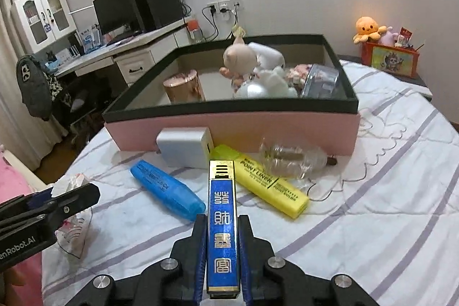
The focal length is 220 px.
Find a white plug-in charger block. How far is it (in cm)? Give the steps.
Pixel: (181, 146)
Edge pixels: (158, 147), (213, 147)
Size in pixels = 213 - 158 = 55 px
Real size: about 5.4 cm
Distance from the camera = focal length * real size / size in pixels = 220 * 5.4 / 55 = 21.6 cm
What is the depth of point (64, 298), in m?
0.136
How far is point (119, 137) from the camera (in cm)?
25.6
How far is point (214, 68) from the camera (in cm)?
38.6
